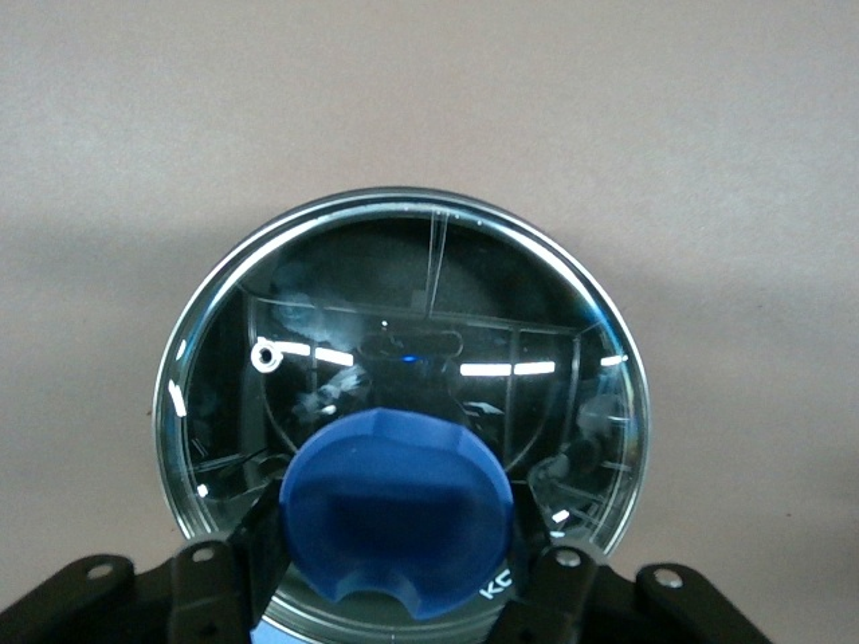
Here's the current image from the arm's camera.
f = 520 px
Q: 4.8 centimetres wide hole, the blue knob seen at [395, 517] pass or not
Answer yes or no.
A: No
